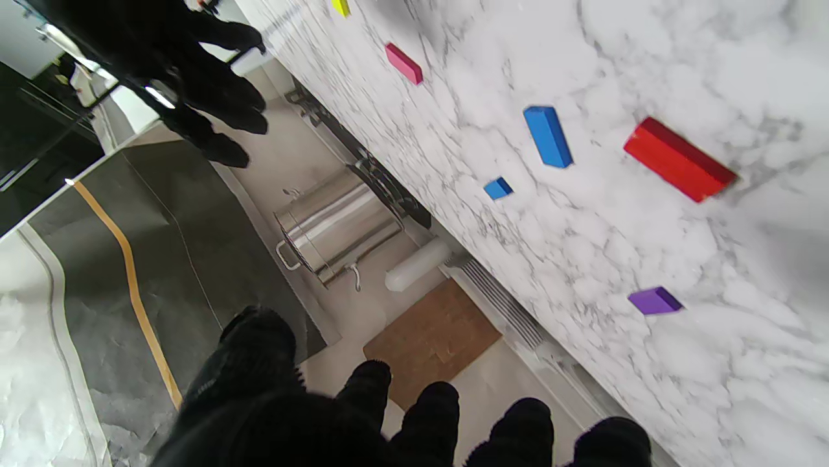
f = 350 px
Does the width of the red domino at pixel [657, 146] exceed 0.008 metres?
yes
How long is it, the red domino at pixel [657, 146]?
approx. 0.043 metres
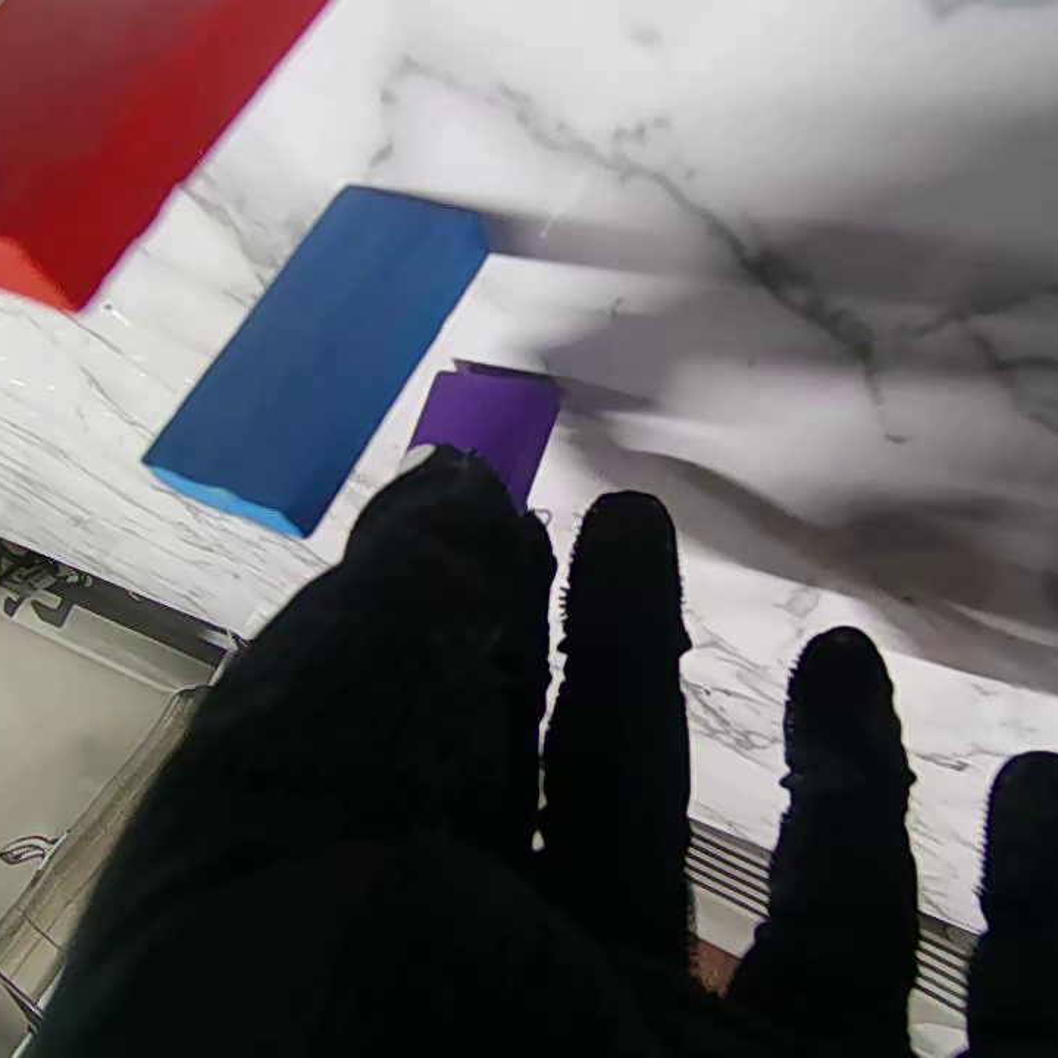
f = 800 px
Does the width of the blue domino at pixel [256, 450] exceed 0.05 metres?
no
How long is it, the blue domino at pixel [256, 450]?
approx. 0.043 metres
